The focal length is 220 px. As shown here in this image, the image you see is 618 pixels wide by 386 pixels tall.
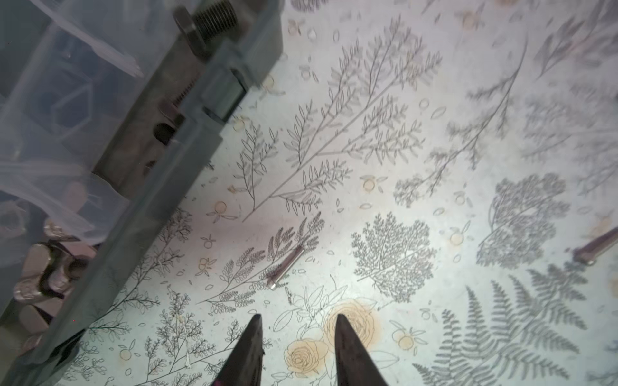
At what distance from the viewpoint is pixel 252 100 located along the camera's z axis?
0.484 feet

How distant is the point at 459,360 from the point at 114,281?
244 mm

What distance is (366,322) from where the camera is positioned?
0.520 ft

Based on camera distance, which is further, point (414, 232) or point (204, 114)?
point (414, 232)

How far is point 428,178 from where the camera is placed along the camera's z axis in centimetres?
14.8

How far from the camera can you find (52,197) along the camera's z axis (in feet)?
0.374

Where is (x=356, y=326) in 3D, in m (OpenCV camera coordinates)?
(0.040, 0.086, 0.159)

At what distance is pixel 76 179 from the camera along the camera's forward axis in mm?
134

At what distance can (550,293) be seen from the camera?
0.501 feet

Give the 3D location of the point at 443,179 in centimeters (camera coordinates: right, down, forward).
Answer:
(9.7, -1.3, 14.8)

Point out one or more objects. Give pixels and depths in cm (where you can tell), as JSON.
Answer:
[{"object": "table", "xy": [435, 167], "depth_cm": 14.8}, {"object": "organiser box", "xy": [160, 207]}, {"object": "silver screw", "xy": [285, 267], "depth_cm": 15.6}]

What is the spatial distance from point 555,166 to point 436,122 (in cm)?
8.4

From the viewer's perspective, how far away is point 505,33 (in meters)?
0.139

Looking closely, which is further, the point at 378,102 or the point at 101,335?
the point at 101,335

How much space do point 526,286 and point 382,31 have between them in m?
0.192

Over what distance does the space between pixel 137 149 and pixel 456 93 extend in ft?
0.718

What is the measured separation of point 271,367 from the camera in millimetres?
164
